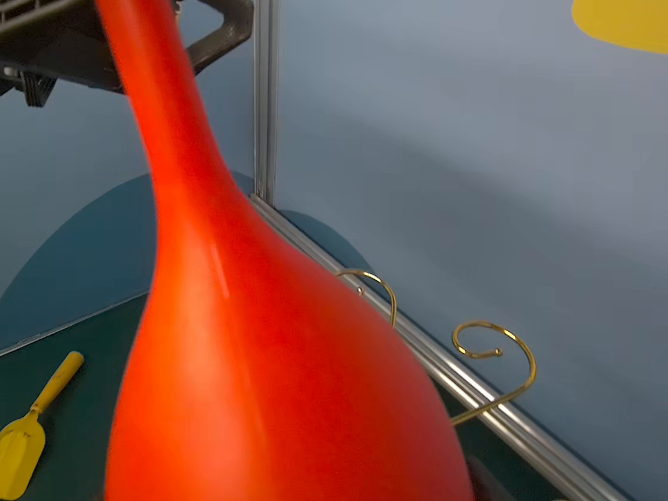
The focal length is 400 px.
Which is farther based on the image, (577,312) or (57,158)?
(57,158)

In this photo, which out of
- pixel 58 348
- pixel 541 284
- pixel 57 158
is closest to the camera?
pixel 541 284

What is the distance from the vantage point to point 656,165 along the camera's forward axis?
417mm

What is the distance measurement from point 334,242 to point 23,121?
55.4 centimetres

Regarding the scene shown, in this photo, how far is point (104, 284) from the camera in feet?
2.47

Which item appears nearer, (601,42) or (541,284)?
(601,42)

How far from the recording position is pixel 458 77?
1.746 ft

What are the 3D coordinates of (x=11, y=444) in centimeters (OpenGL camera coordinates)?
(-44.1, -24.7, -49.8)

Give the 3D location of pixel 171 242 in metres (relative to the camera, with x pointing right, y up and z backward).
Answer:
(-0.026, 0.001, -0.062)

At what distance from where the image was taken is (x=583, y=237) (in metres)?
0.48

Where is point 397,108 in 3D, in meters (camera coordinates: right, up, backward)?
(0.089, 0.194, -0.614)

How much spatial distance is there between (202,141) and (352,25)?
0.65 meters

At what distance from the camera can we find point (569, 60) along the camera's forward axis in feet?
1.45

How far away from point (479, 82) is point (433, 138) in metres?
0.09

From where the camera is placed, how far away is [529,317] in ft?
1.82

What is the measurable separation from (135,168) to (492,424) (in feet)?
2.25

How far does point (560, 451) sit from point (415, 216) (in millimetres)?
344

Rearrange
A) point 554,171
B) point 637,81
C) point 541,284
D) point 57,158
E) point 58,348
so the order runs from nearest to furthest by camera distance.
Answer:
point 637,81 < point 554,171 < point 541,284 < point 57,158 < point 58,348

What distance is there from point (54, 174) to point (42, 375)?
0.31 meters

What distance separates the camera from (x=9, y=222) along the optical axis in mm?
595

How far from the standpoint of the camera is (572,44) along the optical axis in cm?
43.7

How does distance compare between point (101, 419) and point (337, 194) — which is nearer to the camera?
point (101, 419)

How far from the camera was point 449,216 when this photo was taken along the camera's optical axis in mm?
602
